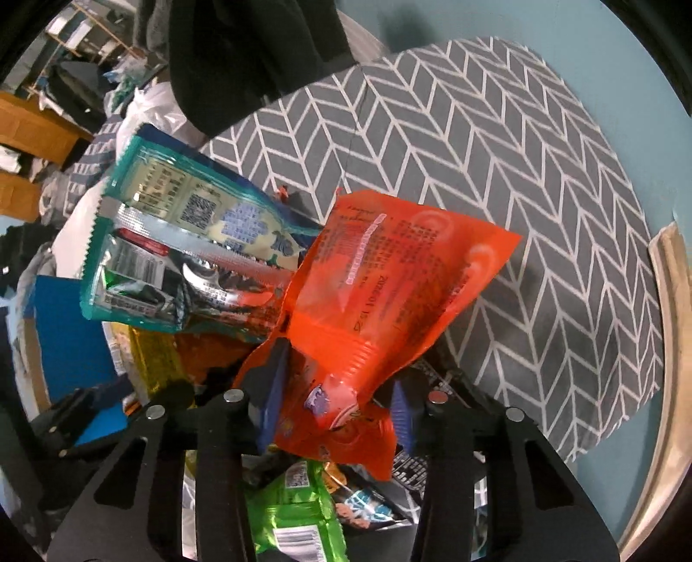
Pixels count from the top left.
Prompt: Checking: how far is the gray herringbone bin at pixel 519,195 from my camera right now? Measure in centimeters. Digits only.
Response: 13.9

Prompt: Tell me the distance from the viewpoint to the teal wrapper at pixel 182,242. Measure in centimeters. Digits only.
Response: 10.1

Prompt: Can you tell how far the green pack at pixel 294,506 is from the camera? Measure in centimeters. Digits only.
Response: 9.9

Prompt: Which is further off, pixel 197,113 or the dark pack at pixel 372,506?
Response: pixel 197,113

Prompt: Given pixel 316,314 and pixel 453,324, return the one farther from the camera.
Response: pixel 453,324

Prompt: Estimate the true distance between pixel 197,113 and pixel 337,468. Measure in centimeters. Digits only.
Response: 38.4

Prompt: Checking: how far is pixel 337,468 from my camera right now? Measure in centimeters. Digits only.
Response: 13.3

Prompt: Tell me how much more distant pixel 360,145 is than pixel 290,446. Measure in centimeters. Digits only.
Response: 7.6

